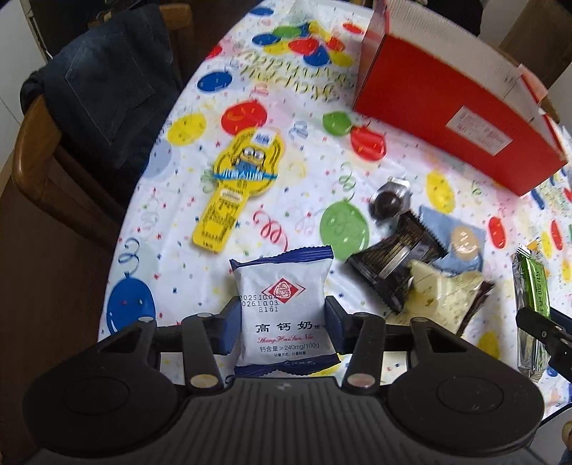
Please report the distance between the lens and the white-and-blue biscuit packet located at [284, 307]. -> about 146 mm
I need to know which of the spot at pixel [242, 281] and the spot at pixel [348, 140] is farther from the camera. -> the spot at pixel [348, 140]
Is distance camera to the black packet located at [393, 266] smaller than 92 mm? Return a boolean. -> false
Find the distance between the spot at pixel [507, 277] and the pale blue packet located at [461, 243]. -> about 101 mm
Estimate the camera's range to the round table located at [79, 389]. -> I can't find the round table in this picture.
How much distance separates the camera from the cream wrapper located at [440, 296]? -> about 156 mm
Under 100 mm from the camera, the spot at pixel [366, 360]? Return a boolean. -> true
